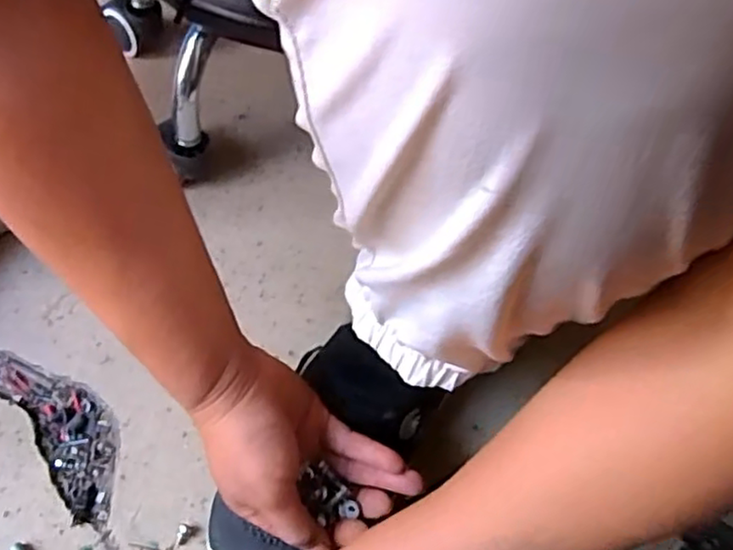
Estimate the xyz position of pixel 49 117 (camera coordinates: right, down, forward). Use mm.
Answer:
(-119, -58, 247)

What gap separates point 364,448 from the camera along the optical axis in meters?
0.383

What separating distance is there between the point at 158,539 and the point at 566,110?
0.392 m

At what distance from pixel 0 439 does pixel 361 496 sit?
0.260m

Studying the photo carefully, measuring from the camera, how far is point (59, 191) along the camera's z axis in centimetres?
25.6

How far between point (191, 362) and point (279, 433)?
0.065 m

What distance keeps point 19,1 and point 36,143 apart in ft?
0.153

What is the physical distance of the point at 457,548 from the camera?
0.286 m

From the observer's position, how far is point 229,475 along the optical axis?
1.144ft

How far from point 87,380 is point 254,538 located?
18.3 cm

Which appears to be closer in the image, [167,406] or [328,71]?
[328,71]

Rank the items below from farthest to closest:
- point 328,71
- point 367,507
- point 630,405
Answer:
point 367,507 → point 630,405 → point 328,71

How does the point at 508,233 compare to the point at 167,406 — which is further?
the point at 167,406

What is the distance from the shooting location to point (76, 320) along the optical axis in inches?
19.62

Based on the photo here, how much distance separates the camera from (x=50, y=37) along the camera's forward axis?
245 mm

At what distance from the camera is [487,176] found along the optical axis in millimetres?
152

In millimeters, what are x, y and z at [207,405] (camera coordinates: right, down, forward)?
(-84, 69, 341)

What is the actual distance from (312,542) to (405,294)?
185 mm

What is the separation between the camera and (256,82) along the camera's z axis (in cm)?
66.4

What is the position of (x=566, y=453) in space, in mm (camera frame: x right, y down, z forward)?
(77, 71, 272)

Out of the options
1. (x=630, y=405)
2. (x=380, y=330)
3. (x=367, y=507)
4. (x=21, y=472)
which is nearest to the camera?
(x=630, y=405)

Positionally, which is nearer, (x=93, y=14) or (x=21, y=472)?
(x=93, y=14)

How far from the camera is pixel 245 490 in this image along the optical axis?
34.5 cm
